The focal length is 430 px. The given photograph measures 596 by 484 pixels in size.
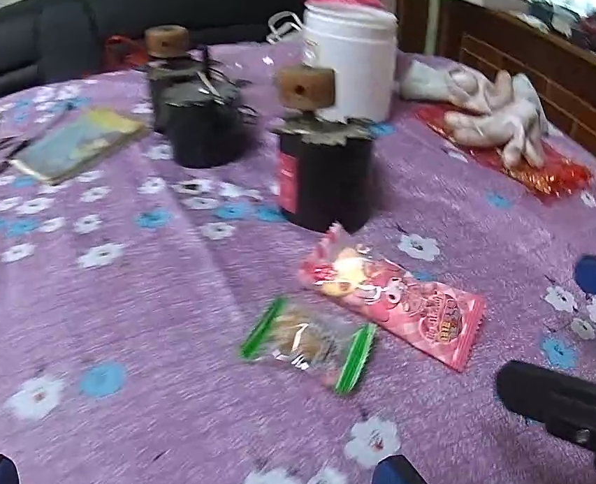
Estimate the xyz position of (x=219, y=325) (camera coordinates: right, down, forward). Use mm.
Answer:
(-38, 40, 200)

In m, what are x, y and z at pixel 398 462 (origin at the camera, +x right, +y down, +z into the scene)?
(0.029, 0.055, 0.099)

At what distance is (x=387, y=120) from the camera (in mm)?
412

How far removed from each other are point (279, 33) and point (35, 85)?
2.526ft

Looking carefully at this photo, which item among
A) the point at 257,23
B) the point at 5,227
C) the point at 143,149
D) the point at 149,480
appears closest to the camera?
the point at 149,480

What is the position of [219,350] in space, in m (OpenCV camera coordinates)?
(-0.036, 0.050, 0.190)

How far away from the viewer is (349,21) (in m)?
0.332

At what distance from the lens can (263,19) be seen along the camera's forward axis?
1.298m

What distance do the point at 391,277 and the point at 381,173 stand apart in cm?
11.4

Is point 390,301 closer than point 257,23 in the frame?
Yes

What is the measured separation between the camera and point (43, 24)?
1.016 metres

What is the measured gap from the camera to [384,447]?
0.532 feet

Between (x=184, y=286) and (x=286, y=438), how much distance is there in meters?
0.096

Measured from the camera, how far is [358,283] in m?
0.212

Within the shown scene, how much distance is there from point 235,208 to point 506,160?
0.242 metres

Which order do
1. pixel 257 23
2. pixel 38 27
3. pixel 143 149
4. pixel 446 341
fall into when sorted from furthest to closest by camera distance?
pixel 257 23, pixel 38 27, pixel 143 149, pixel 446 341

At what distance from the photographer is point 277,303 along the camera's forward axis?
0.655ft

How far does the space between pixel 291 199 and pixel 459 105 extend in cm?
28.3

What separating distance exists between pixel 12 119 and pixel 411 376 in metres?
0.482

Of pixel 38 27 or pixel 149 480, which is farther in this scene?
pixel 38 27

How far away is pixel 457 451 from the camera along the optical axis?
0.536 ft

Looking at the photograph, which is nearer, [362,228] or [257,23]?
[362,228]

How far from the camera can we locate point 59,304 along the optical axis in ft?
0.657
